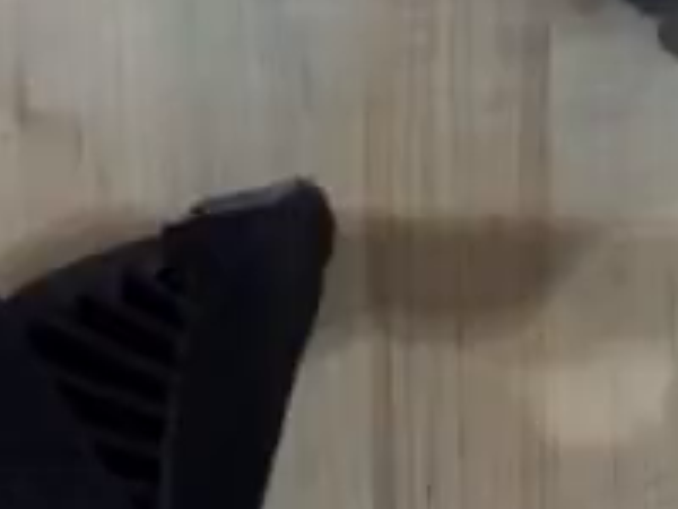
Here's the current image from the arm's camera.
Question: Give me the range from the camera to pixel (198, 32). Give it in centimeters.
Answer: 29.5

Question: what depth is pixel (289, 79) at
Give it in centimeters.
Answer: 29.7

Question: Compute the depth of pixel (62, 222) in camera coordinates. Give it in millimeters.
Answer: 298

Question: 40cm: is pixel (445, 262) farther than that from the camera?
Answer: no

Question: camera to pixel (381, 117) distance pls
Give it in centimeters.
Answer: 29.8

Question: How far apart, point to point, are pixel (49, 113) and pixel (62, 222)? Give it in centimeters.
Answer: 2.5

